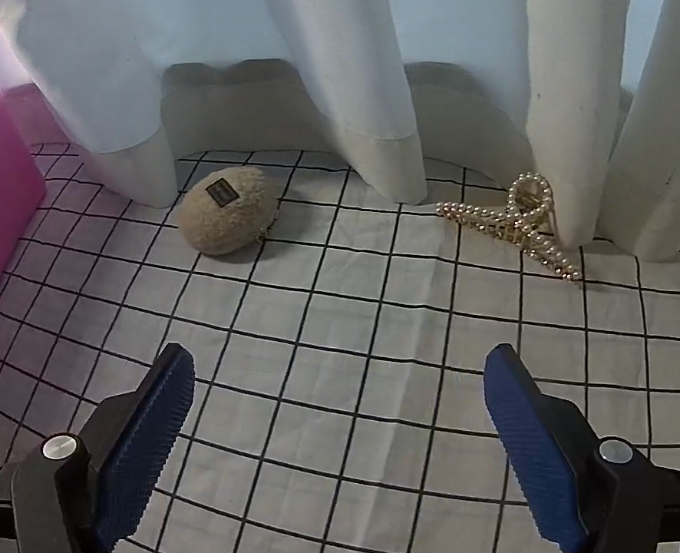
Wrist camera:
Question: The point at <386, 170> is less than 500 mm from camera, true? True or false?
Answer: true

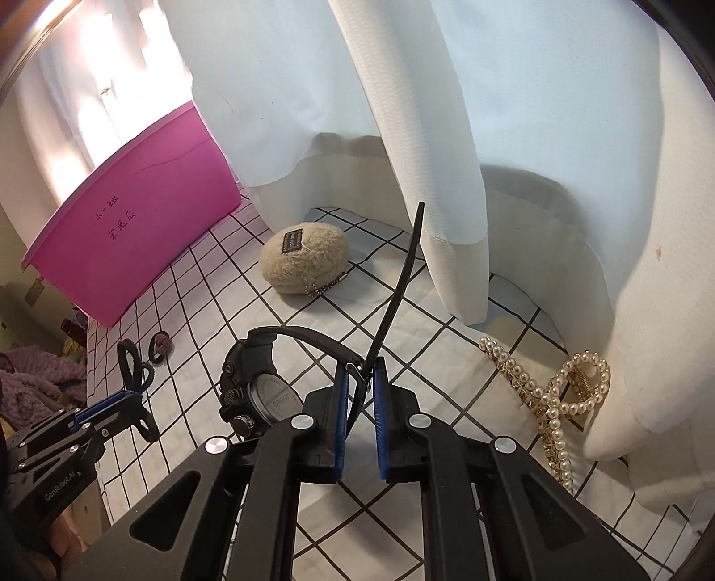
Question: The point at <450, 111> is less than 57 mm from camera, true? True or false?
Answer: false

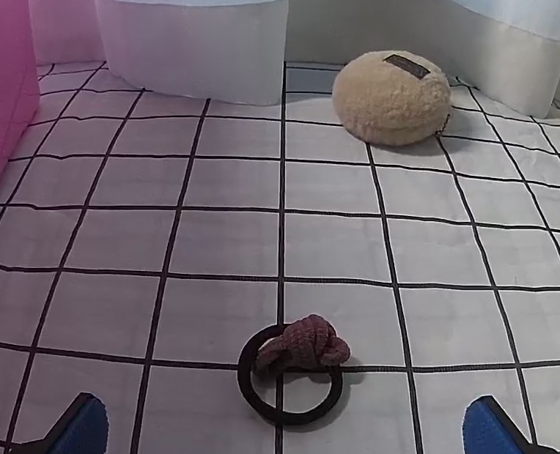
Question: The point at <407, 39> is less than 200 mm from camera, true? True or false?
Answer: false

